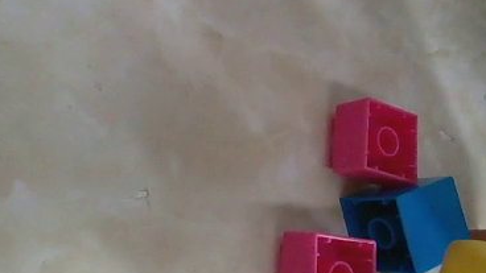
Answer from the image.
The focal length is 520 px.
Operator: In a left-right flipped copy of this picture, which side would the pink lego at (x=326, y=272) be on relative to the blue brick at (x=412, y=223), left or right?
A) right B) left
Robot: A)
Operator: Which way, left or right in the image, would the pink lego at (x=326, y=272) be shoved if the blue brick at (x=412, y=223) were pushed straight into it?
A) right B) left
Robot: B)
